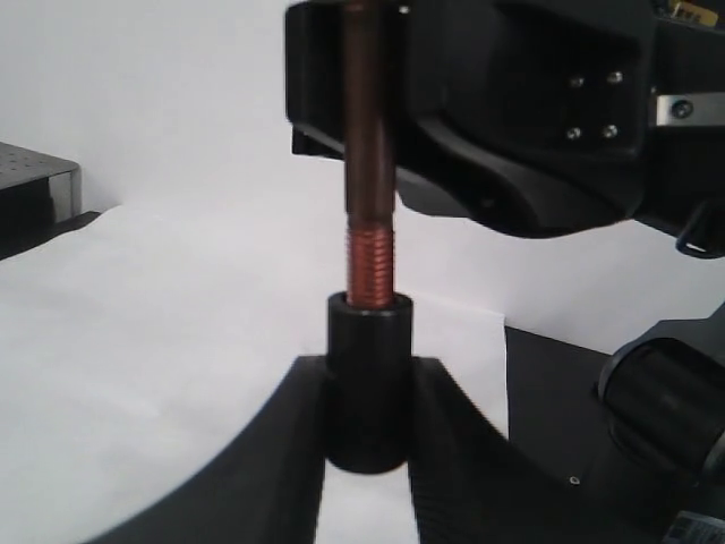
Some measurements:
Depth reading at the black sleeve near (367, 384)? -> 10.3 cm.
Checking: how far is point (324, 47) from the black sleeve near (367, 384)? -> 6.3 cm.
camera to point (420, 24) distance pls -> 9.8 cm.
Which one is more in the foreground, point (513, 286) or point (332, 425)? -> Point (332, 425).
